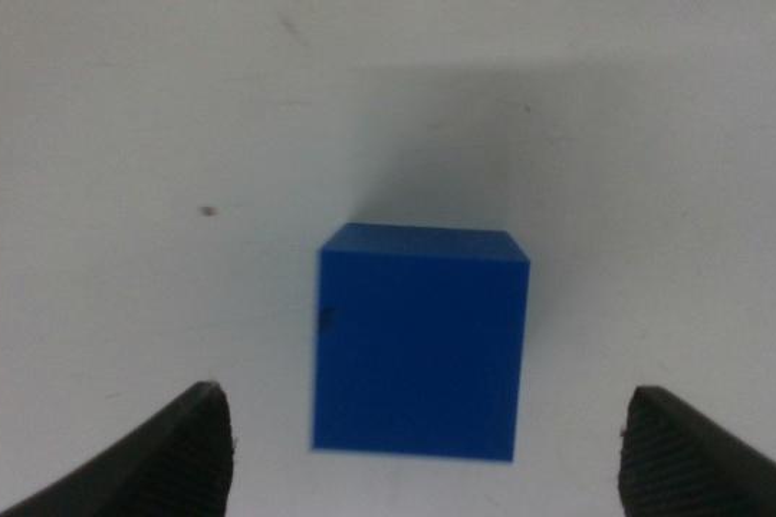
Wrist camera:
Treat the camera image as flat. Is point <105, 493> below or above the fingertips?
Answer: Below.
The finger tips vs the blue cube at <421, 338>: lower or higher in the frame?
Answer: Lower.
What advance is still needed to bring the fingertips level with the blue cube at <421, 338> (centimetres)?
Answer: 3.6 cm.
